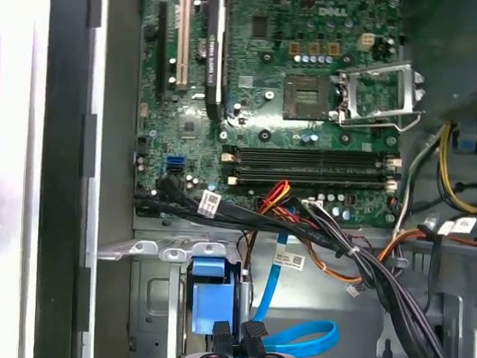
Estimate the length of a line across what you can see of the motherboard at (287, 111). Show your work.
Actual size ≈ 22.3 cm
Edges: (139, 108), (384, 113)
Size in pixels = √((384 − 139)² + (113 − 108)²) = 245 px
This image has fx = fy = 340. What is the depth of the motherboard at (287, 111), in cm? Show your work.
Depth = focal length × actual size ÷ size in pixels = 340 × 22.3 ÷ 245 = 30.9 cm
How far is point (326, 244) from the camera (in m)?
0.260
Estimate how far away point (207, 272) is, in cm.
17.3
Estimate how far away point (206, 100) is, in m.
0.254
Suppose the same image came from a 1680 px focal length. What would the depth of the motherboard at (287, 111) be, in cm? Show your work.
Depth = focal length × actual size ÷ size in pixels = 1680 × 22.3 ÷ 245 = 152.9 cm
